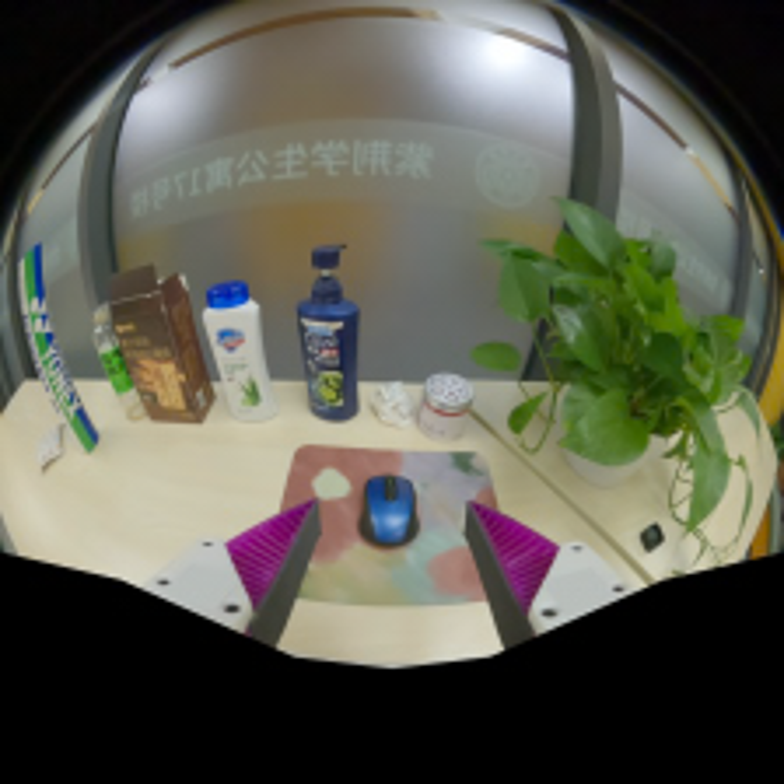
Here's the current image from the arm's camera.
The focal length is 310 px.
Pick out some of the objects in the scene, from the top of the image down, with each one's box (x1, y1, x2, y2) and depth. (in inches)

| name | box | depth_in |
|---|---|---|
| dark blue pump bottle | [298, 245, 360, 420] | 13.5 |
| brown cardboard box | [108, 266, 214, 424] | 11.6 |
| white bottle blue cap | [206, 280, 248, 308] | 12.3 |
| white round jar | [416, 374, 472, 441] | 15.6 |
| crumpled white tissue | [371, 382, 413, 427] | 17.3 |
| colorful mouse pad | [280, 444, 497, 606] | 11.1 |
| blue computer mouse | [360, 476, 420, 546] | 11.7 |

